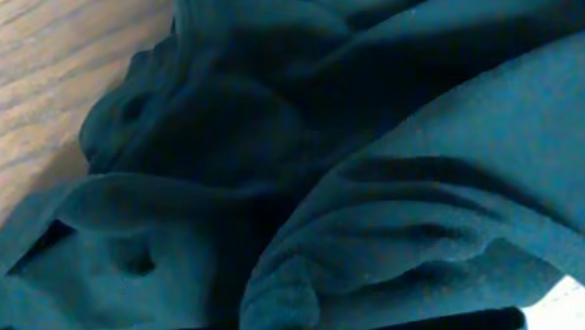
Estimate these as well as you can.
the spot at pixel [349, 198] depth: 19.7 cm.
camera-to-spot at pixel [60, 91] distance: 21.3 cm.
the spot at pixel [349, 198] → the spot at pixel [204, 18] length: 10.2 cm.
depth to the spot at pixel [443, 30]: 22.3 cm.
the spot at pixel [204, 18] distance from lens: 21.6 cm.
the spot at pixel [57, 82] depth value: 21.3 cm.
